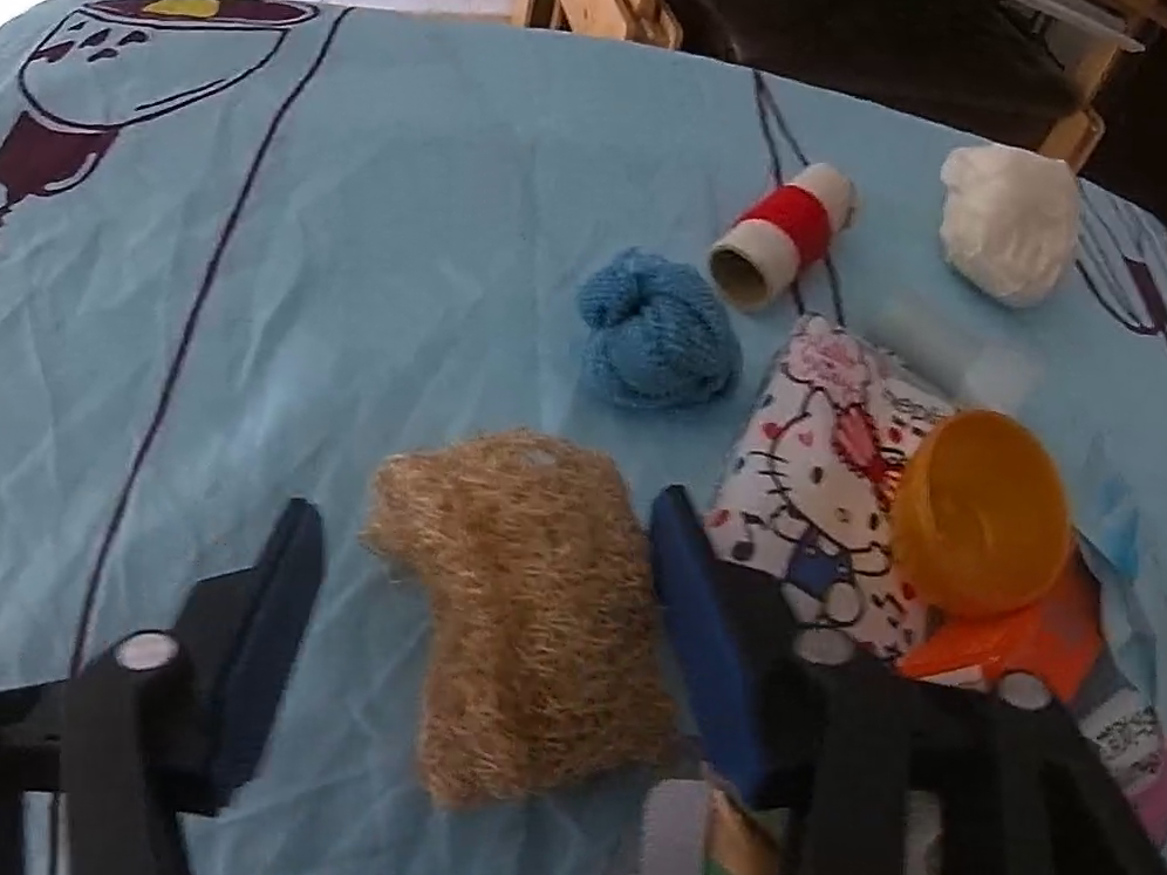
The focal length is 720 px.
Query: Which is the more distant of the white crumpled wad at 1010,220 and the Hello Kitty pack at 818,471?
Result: The white crumpled wad
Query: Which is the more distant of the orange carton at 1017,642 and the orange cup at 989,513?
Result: The orange cup
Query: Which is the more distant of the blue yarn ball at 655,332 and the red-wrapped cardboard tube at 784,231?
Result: The red-wrapped cardboard tube
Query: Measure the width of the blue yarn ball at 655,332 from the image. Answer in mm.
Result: 32 millimetres
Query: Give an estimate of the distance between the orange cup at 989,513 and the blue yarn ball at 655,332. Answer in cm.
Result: 8.2 centimetres
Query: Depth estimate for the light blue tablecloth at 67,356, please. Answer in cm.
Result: 15.4 centimetres
